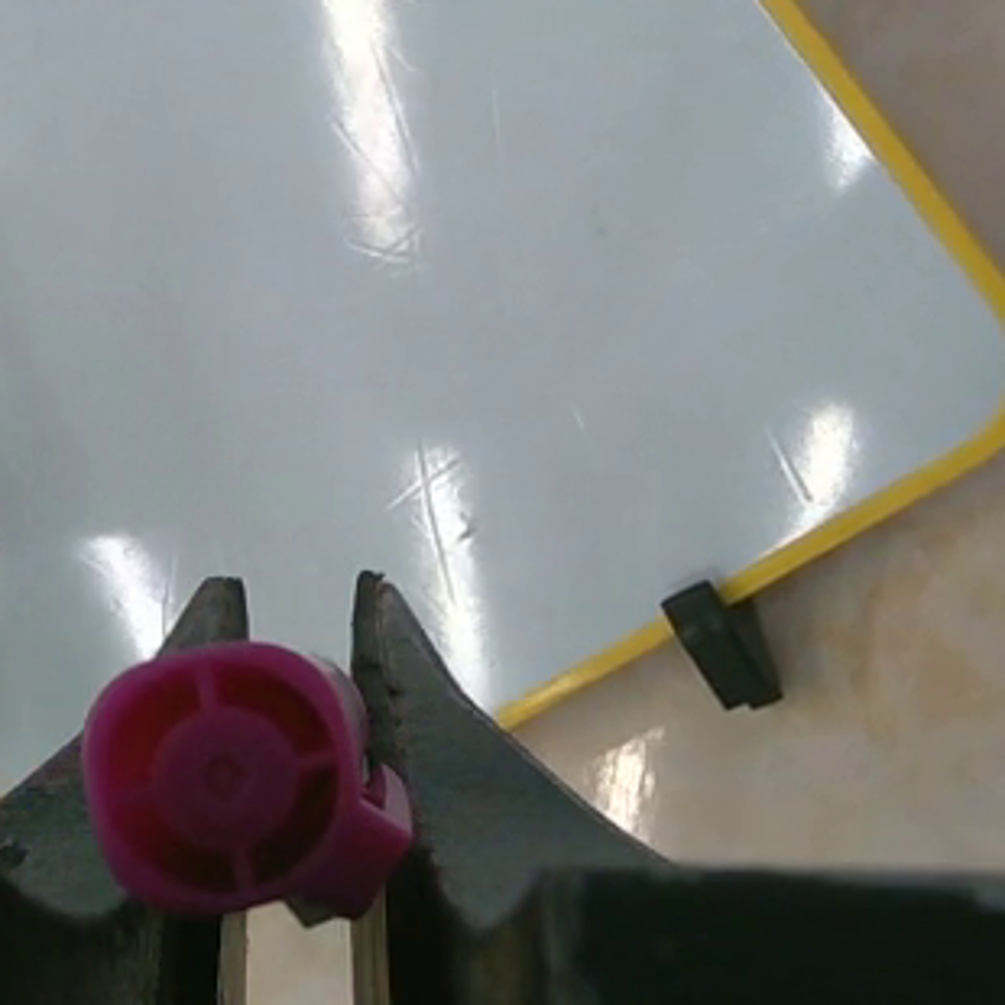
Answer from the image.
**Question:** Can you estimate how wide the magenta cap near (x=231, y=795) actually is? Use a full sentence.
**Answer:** Side to side, the width of the magenta cap near (x=231, y=795) is about 1.4 centimetres.

